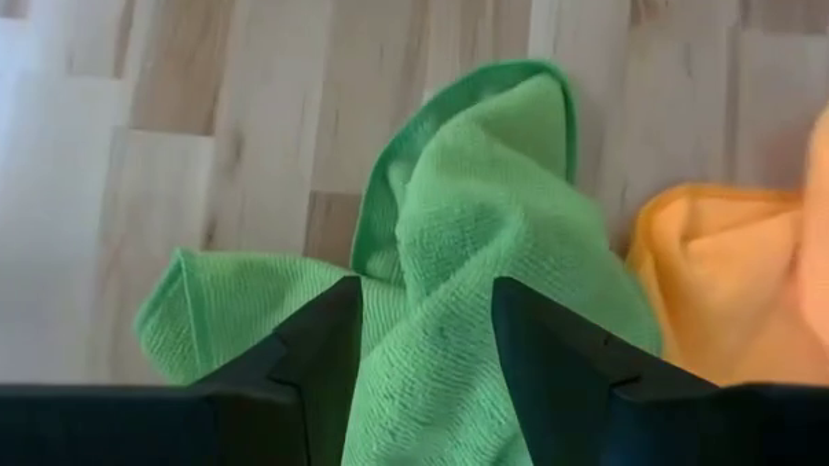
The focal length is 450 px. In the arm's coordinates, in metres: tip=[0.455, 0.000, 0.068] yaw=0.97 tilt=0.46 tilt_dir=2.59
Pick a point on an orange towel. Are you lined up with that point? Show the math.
Orange towel: at (719, 274)
Spot straight below the gripper: (429, 296)
Error right in the image ≈ 0.117 m
Error up in the image ≈ 0.006 m
Image right, in the arm's axes = (cos(yaw), sin(yaw)) = (cos(0.97), sin(0.97)) = (0.565, 0.825)
Image up, in the arm's axes = (-sin(yaw), cos(yaw)) = (-0.825, 0.565)
Move = error right × image right + error up × image up = 0.117 × (0.565, 0.825) + 0.006 × (-0.825, 0.565) = (0.061, 0.100) m
New position = tip + move = (0.455, 0.000) + (0.061, 0.100) = (0.516, 0.100) m
Length of the move = √(0.061² + 0.100²) = 0.117 m
Lined up (within 0.02 m)? 0.117 ≥ 0.02, so no
